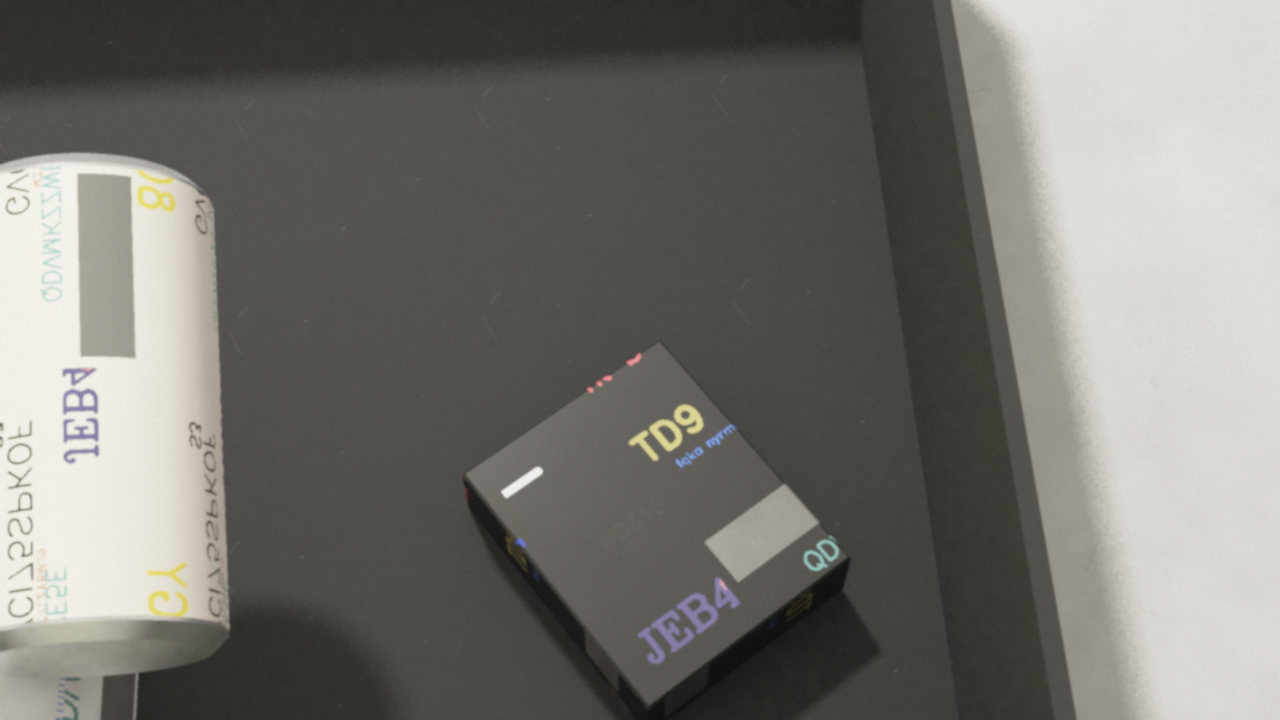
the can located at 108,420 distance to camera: 45.8cm.
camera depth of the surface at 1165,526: 60.1cm.
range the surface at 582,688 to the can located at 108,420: 18.0cm.
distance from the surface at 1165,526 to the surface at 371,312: 26.3cm.
